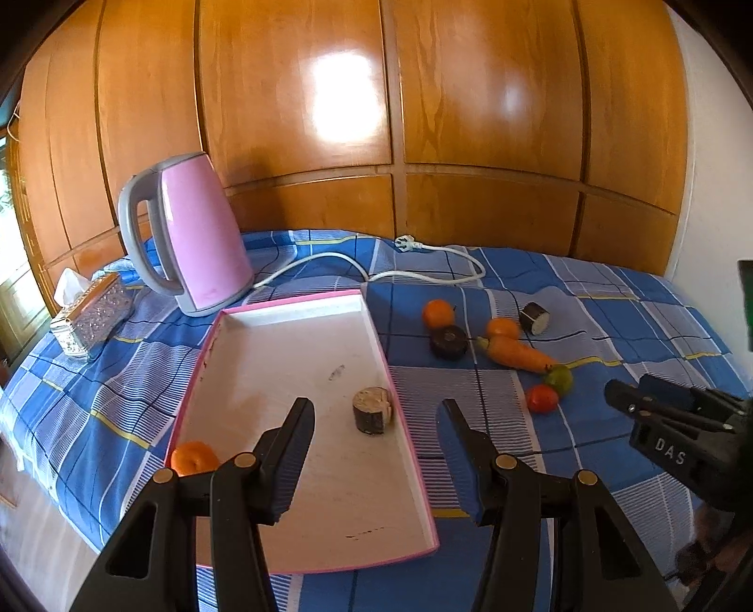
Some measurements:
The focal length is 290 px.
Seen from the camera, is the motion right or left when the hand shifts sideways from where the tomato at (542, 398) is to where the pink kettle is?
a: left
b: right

a: left

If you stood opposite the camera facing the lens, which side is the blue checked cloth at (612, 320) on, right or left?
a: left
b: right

a: left

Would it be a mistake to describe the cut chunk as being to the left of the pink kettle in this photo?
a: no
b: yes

b: yes

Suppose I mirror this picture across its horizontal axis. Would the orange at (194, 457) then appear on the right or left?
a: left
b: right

a: left

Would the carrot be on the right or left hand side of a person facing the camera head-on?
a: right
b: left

b: left

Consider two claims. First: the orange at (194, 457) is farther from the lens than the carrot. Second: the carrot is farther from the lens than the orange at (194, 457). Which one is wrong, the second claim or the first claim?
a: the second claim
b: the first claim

b: the first claim

